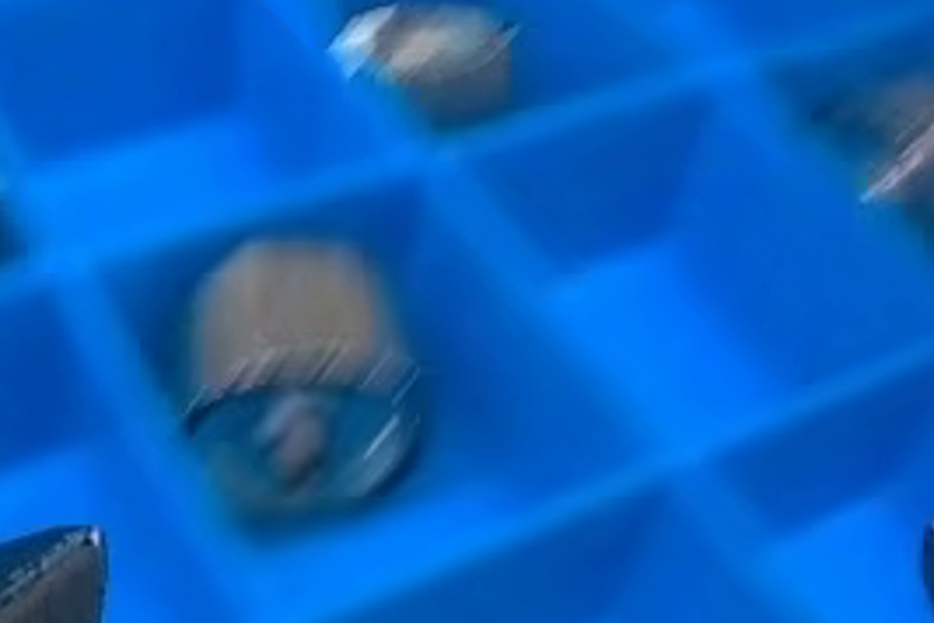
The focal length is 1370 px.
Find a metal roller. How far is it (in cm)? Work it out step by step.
Location: (306, 379)
Opposite edges: (304, 243), (304, 512)
Apparent size = 512 − 243 = 269 px
Physical size ≈ 3.5 cm
Distance from the camera = focal length × physical size / apparent size = 1370 × 3.5 / 269 = 17.8 cm
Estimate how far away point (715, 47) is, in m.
0.253
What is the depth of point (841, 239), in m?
0.193
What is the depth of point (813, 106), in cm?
21.6
